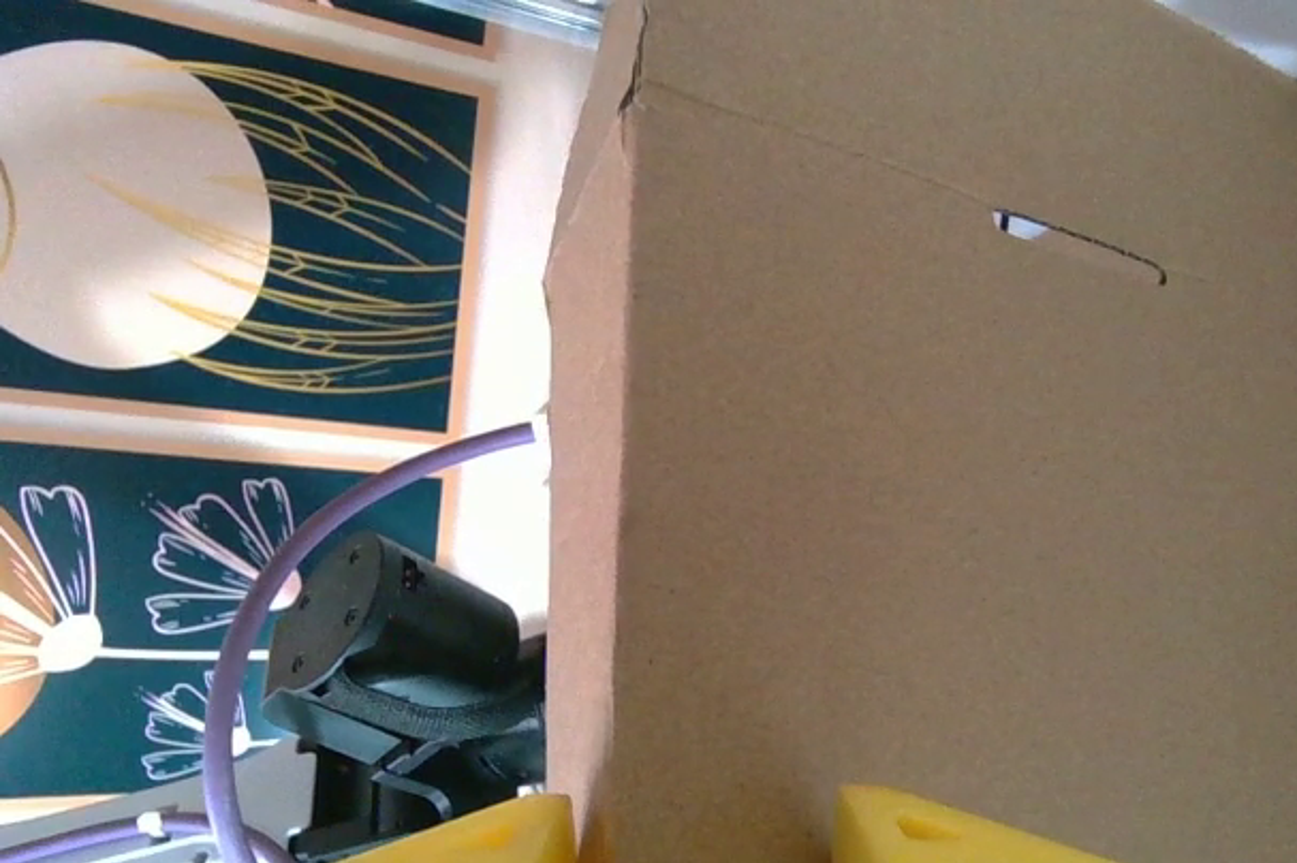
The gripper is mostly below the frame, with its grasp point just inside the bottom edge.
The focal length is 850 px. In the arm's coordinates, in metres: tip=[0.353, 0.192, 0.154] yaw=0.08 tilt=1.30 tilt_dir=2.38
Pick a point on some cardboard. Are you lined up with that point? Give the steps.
Cardboard: pixel (951, 511)
Where the gripper would land if lowered vertically: (701, 833)
Offset right in the image: about 0.008 m
Offset up in the image: about 0.038 m
Image right, in the arm's axes = (cos(yaw), sin(yaw)) = (cos(0.08), sin(0.08)) = (0.997, 0.080)
Image up, in the arm's axes = (-sin(yaw), cos(yaw)) = (-0.080, 0.997)
Move = offset right * image right + offset up * image up = 0.008 * (0.997, 0.080) + 0.038 * (-0.080, 0.997) = (0.005, 0.039) m
Goal = tip + move = (0.353, 0.192) + (0.005, 0.039) = (0.358, 0.231) m
Length of the move = sqrt(0.005^2 + 0.039^2) = 0.039 m
Lined up (within 0.02 m)? 0.039 >= 0.02, so no
